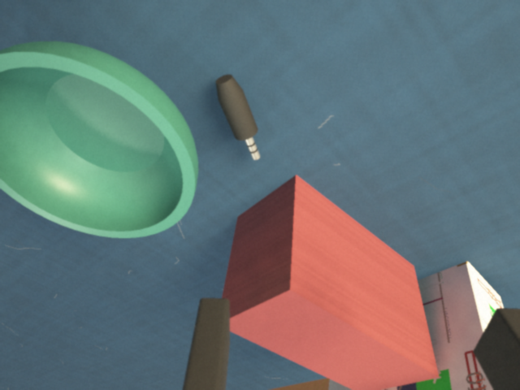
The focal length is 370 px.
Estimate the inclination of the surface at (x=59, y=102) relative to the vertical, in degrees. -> Approx. 90°.
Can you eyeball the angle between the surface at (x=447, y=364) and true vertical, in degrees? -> Approx. 12°.
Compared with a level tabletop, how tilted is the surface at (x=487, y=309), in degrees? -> Approx. 90°.
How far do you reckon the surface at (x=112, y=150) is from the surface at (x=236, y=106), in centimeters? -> Approx. 7 cm.
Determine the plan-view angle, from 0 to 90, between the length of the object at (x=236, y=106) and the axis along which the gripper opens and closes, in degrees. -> Approx. 70°.
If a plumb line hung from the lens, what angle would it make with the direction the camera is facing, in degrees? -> Approx. 45°.
